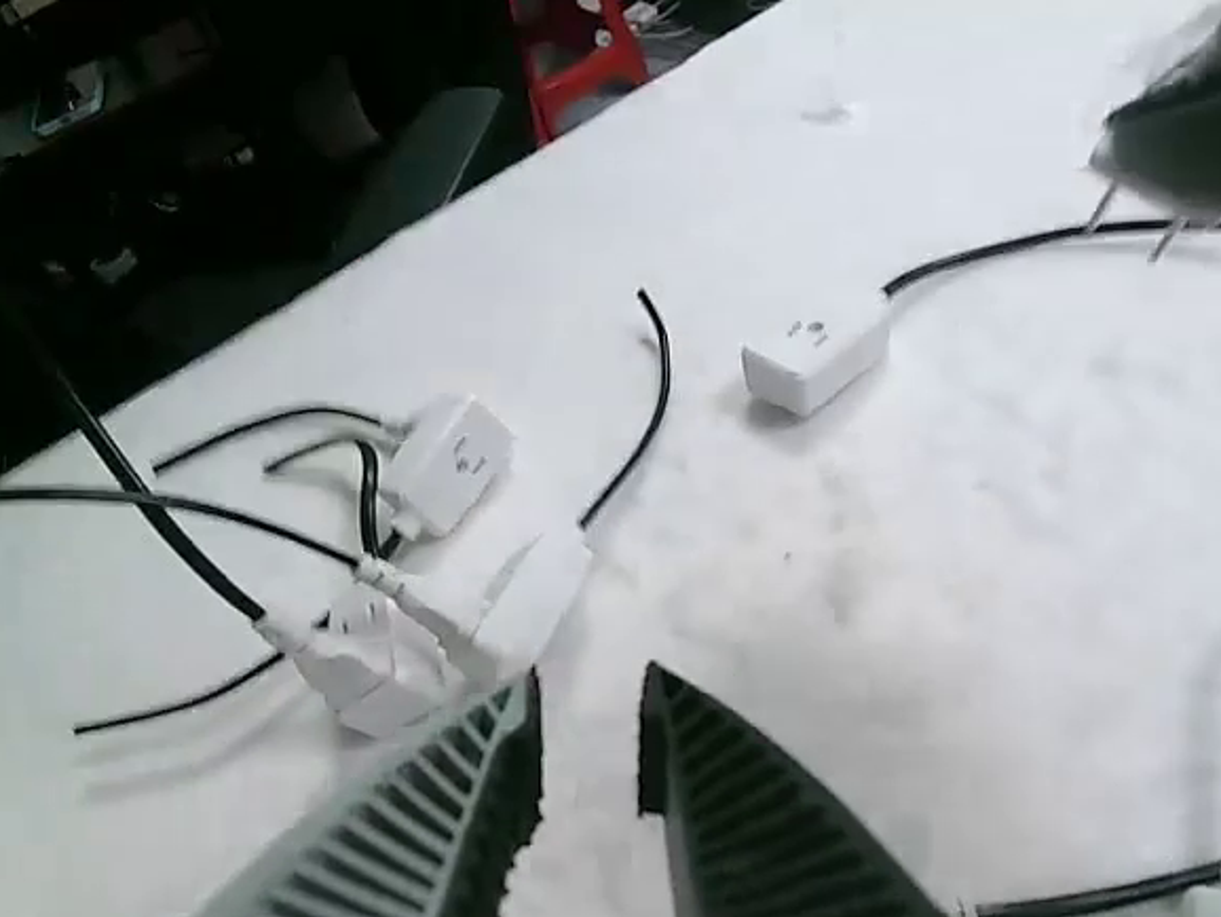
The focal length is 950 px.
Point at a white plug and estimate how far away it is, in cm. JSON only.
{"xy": [801, 364], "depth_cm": 31.7}
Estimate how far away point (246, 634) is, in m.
0.345
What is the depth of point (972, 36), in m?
0.456
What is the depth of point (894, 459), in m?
0.307
